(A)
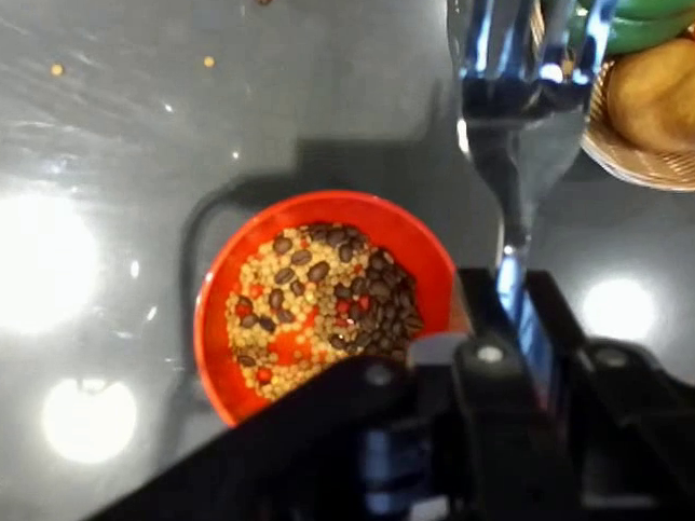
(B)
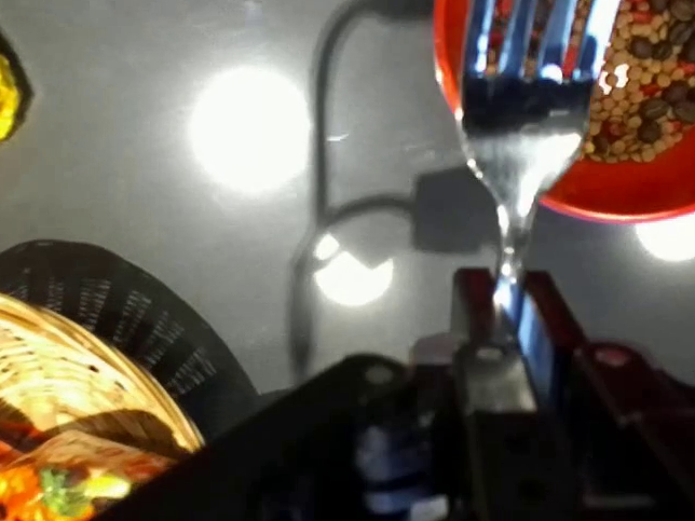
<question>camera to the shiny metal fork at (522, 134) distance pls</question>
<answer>approx. 154 mm</answer>
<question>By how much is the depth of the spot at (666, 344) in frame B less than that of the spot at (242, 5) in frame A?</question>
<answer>98 mm</answer>
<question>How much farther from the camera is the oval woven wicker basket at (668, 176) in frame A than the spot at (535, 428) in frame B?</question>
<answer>348 mm</answer>
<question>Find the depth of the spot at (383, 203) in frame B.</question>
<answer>approx. 329 mm</answer>
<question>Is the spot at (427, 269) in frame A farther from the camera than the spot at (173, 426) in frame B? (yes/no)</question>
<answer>yes</answer>
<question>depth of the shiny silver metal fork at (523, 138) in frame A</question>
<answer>approx. 153 mm</answer>
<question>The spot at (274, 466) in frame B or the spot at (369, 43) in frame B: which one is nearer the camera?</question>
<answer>the spot at (274, 466) in frame B</answer>
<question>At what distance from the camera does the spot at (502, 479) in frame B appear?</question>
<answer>approx. 91 mm</answer>
